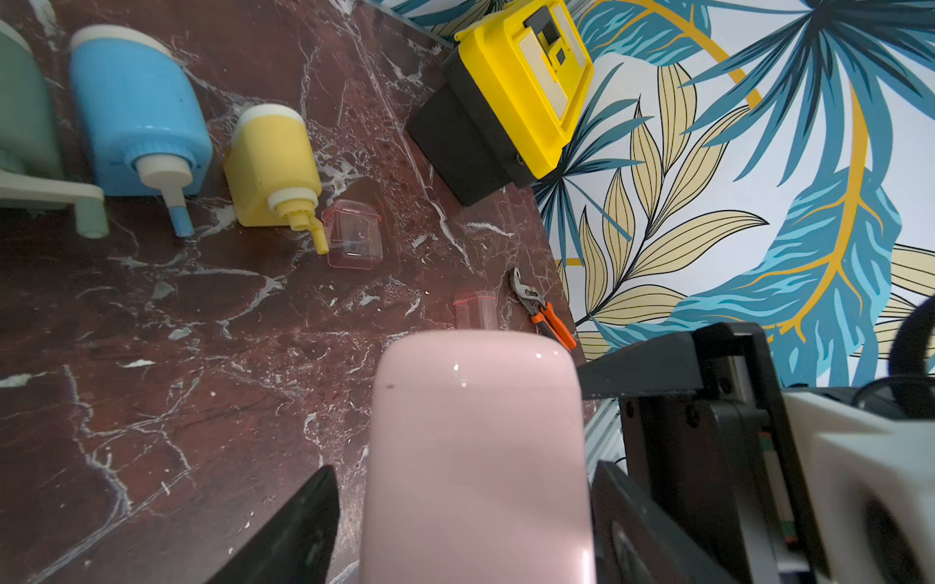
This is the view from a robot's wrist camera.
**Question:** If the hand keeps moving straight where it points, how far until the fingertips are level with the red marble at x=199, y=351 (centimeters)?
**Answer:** approximately 13.8 centimeters

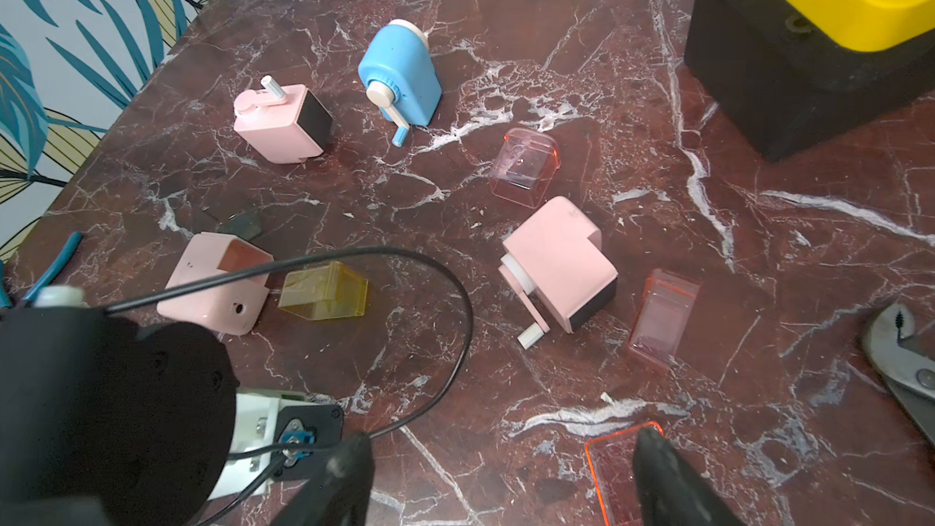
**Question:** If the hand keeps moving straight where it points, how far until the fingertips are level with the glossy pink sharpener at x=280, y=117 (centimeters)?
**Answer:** approximately 34.1 centimeters

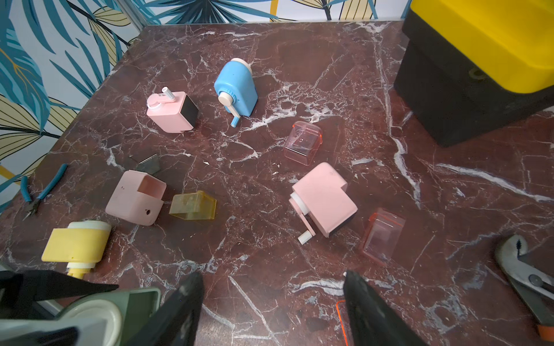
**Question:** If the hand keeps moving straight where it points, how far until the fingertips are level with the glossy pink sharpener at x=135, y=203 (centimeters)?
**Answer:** approximately 19.9 centimeters

